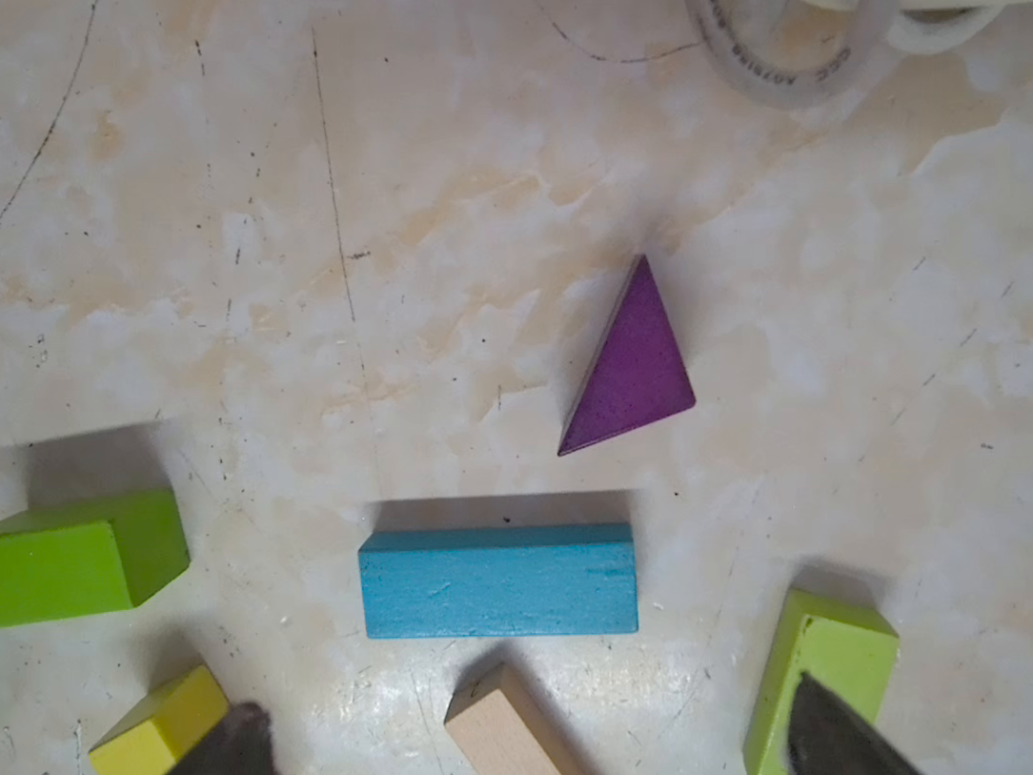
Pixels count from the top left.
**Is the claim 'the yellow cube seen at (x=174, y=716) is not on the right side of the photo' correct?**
Yes

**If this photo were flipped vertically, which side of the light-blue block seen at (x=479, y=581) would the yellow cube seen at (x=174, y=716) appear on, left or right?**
Left

